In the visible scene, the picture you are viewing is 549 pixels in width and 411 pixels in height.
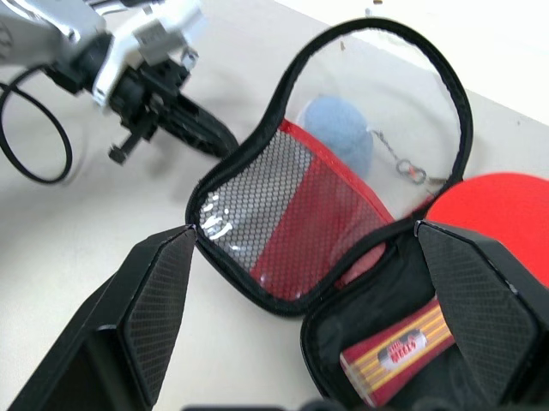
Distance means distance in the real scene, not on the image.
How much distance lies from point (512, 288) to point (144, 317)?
0.072 m

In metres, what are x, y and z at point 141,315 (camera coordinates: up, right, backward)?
(-0.022, -0.025, -0.066)

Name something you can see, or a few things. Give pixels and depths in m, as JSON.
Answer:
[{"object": "grey-white plush toy", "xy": [337, 132], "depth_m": 0.289}]

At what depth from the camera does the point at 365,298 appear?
0.785ft

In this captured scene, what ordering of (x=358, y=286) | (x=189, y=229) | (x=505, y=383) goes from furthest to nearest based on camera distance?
(x=358, y=286) > (x=189, y=229) > (x=505, y=383)

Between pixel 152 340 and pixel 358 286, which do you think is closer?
pixel 152 340

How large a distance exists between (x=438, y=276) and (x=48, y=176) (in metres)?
0.353

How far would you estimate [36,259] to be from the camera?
0.275m

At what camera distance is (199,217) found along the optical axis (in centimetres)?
25.1

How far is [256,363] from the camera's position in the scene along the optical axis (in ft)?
0.778

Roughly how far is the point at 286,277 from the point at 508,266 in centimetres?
18.7

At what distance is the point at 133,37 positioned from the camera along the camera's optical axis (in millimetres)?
247

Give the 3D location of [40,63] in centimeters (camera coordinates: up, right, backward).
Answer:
(10.8, -17.6, -25.7)

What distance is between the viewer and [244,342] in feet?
0.807

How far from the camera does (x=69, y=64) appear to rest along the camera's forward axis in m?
0.259

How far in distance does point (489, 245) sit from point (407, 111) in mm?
346

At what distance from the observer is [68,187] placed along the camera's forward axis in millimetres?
320

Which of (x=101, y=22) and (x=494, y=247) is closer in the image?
(x=494, y=247)
